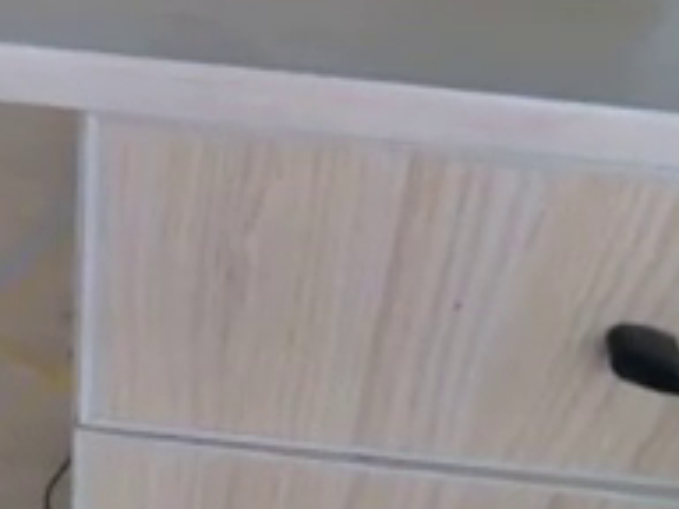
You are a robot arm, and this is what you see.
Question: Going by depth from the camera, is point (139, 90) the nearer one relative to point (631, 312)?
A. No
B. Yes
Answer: B

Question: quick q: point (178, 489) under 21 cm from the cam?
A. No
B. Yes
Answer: A

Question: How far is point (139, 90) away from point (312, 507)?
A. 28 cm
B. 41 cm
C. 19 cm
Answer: C

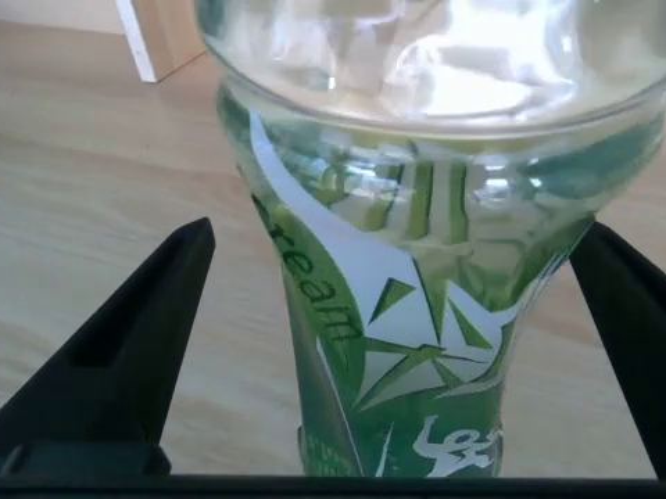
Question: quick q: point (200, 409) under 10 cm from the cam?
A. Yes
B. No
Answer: B

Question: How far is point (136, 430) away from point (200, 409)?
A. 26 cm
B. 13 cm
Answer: B

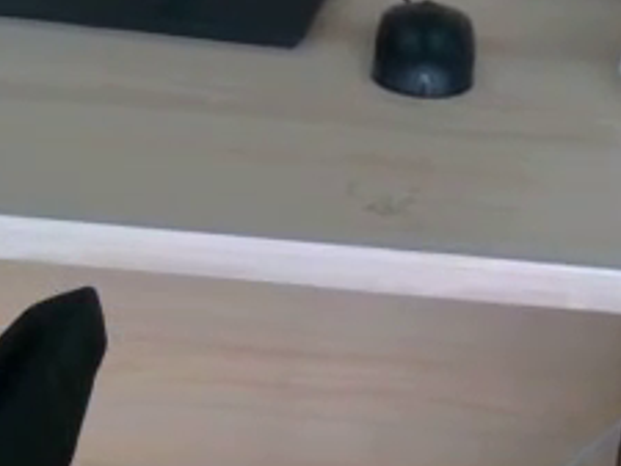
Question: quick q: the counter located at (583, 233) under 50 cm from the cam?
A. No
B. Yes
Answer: B

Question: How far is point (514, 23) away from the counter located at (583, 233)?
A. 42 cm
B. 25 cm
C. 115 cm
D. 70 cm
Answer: B

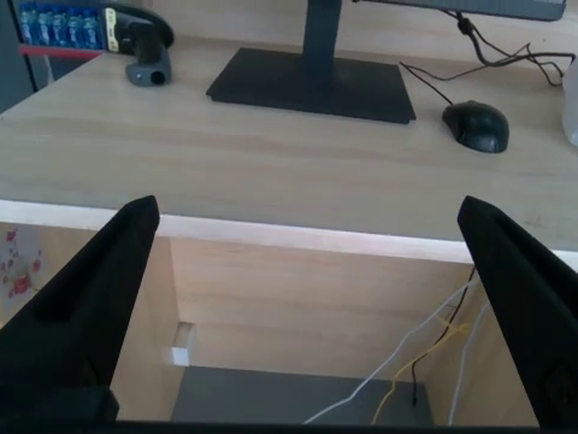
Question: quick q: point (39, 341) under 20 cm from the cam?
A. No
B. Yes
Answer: B

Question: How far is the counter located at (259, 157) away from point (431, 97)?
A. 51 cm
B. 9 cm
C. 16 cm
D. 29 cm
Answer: D

